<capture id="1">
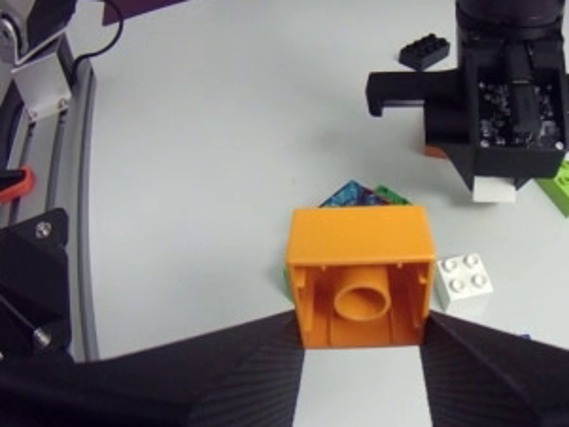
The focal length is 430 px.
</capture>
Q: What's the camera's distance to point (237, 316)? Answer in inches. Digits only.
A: 11.1
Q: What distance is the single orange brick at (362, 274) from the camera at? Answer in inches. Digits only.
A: 3.7
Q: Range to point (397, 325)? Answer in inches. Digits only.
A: 4.0
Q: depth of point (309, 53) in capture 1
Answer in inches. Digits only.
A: 19.6
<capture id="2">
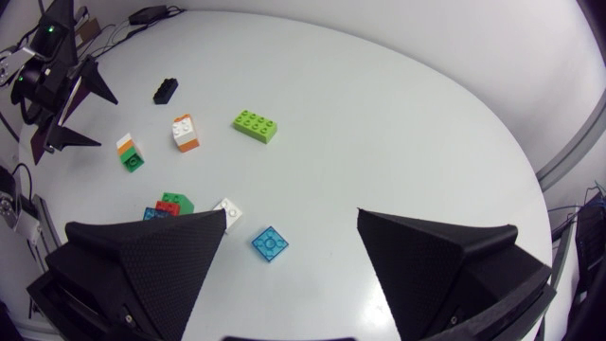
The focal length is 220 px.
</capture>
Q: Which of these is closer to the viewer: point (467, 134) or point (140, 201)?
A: point (140, 201)
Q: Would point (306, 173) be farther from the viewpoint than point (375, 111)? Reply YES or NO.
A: NO
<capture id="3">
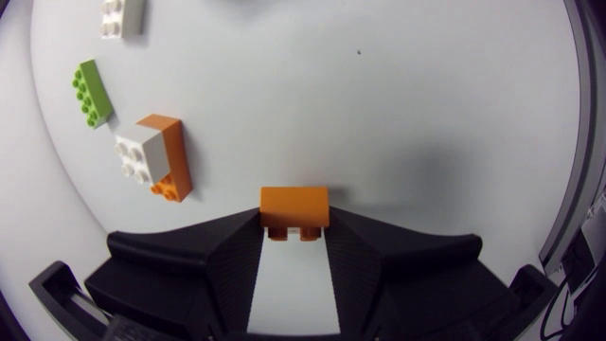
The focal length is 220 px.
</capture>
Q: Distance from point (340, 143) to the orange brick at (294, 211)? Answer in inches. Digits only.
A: 1.6
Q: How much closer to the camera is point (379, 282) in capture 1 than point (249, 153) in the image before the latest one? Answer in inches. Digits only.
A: 8.9
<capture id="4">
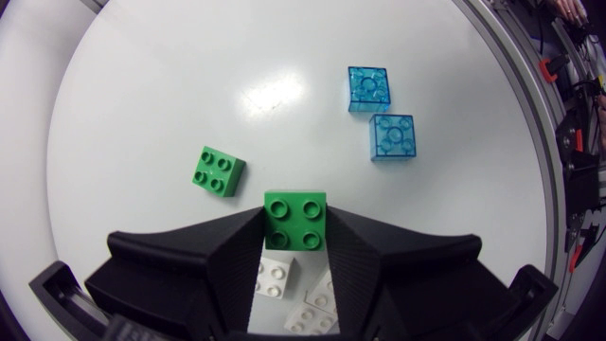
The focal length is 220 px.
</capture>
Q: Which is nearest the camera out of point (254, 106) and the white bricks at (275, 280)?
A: white bricks at (275, 280)
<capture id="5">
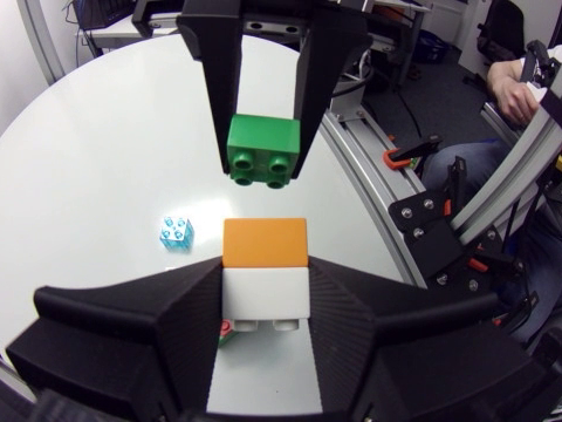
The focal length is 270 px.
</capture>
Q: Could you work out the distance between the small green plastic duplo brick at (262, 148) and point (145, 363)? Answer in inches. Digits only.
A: 3.6
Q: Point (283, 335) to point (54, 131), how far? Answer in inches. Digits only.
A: 24.3
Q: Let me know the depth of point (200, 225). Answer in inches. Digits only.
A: 12.8
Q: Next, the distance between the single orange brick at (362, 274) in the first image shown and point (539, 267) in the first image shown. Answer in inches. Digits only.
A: 9.8
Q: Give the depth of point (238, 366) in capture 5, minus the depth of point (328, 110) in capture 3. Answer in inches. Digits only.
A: 5.4
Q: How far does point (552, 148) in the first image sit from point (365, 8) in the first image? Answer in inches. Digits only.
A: 20.0
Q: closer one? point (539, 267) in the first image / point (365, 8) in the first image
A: point (539, 267) in the first image
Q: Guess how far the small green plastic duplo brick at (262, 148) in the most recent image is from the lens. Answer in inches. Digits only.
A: 4.3
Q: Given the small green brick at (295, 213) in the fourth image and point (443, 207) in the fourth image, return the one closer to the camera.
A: small green brick at (295, 213) in the fourth image
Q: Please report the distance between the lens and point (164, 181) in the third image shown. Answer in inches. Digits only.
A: 5.4
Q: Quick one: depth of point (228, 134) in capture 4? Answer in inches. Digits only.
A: 7.0
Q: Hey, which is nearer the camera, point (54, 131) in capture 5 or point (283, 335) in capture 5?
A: point (283, 335) in capture 5
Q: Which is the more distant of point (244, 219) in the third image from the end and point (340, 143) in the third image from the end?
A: point (340, 143) in the third image from the end
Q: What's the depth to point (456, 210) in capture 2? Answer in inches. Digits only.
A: 11.0
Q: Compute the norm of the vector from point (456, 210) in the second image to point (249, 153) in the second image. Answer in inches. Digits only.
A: 13.9
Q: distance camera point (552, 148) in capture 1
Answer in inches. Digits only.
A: 6.2
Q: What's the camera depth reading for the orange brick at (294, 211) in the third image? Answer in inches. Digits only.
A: 4.0
